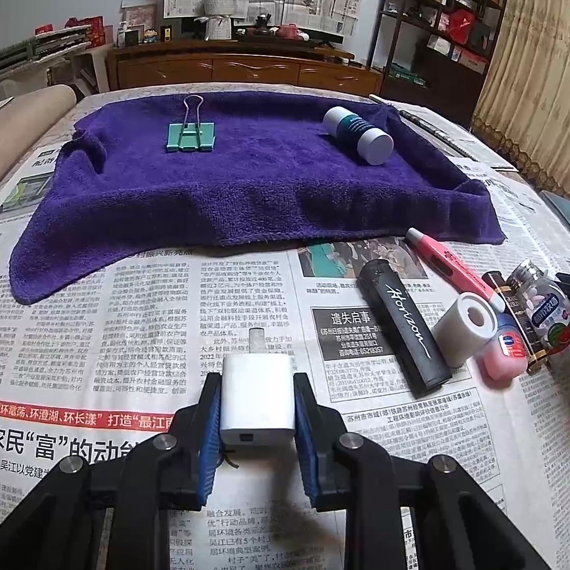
Estimate the camera's range to the white-capped bottle at <358, 134>. -> Roughly 249 mm.
Which has the larger distance to the camera, the purple towel at <241, 190> or the green binder clip at <191, 135>? -> The farther one is the green binder clip.
Camera-to-black tube at <406, 327> range? -> Looks like 144 mm.
Order the white charger block at <257, 397> and the newspaper-covered table at <69, 347> by distance to the camera: which is closest? -> Pretty sure it's the white charger block.
Do you know how wide the white charger block at <257, 397> is? -> 24 mm wide.
